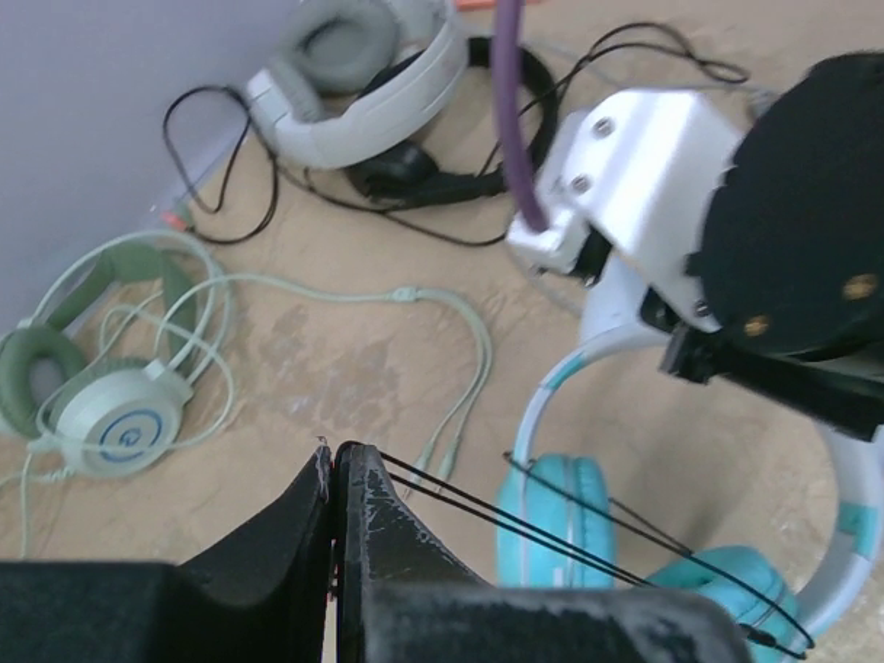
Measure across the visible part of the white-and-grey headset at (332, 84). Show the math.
Real size ≈ 17.1 cm
Endpoints: (247, 84), (455, 84)
Size in pixels = 455 − 247 = 208 px
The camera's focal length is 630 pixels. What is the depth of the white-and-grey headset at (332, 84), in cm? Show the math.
Distance from the camera = focal length × real size / size in pixels = 630 × 17.1 / 208 = 51.8 cm
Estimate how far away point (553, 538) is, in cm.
28.7
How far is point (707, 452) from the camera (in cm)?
42.8
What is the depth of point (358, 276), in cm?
54.6
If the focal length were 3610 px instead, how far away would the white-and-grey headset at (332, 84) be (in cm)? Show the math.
Distance from the camera = focal length × real size / size in pixels = 3610 × 17.1 / 208 = 296.8 cm
